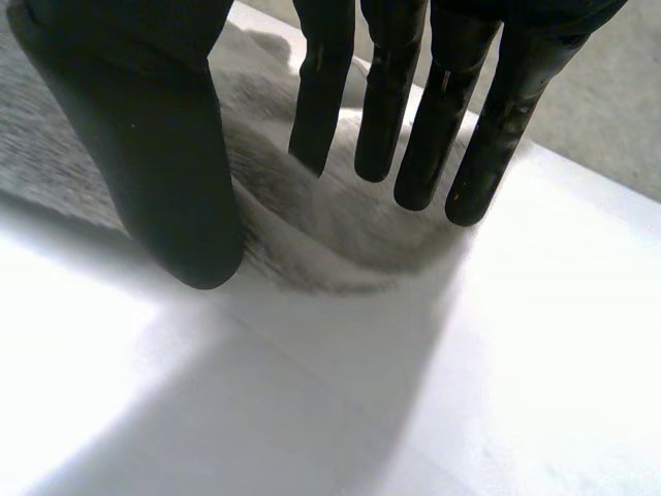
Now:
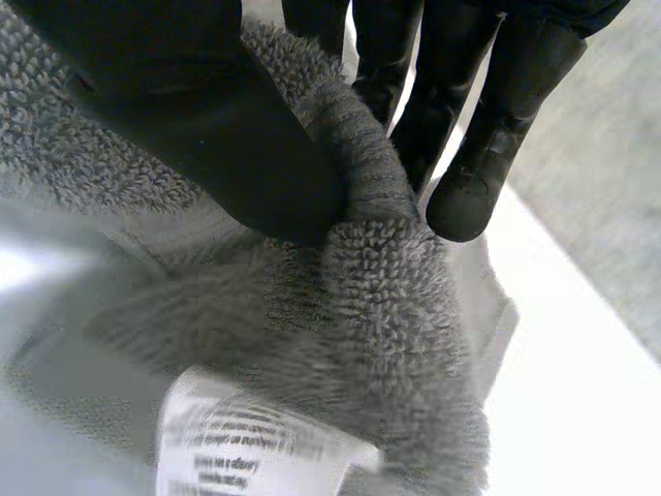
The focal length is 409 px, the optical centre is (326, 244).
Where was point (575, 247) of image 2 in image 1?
[639, 172]
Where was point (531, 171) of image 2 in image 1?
[563, 119]
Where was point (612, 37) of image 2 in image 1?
out of view
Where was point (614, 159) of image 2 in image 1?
[643, 76]
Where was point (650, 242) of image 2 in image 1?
out of view
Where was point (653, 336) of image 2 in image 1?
out of view
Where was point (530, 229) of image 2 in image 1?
[587, 173]
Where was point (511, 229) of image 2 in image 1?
[571, 179]
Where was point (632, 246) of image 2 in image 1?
out of view
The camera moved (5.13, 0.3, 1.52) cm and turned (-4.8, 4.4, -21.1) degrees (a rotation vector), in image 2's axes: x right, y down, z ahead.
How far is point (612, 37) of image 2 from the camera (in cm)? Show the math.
In image 1: out of view, so can't triangulate
Depth ≈ 45.6 cm
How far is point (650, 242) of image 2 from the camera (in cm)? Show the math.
In image 1: out of view, so can't triangulate
Depth ≈ 48.8 cm
